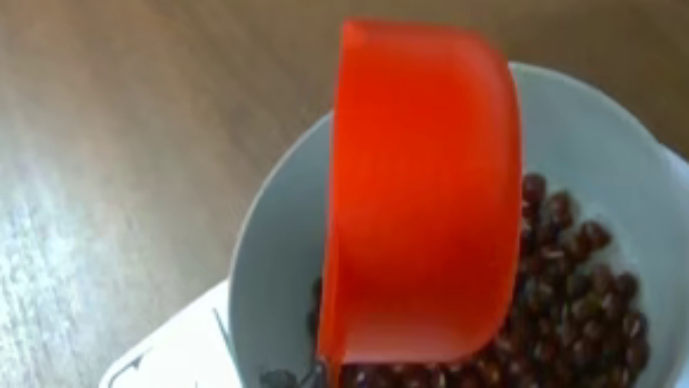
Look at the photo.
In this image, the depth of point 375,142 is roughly 3.9 inches.
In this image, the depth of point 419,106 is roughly 4.0 inches.
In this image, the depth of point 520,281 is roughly 8.9 inches.
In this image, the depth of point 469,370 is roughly 8.6 inches.
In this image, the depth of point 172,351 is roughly 11.5 inches.
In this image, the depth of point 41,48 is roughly 17.5 inches.
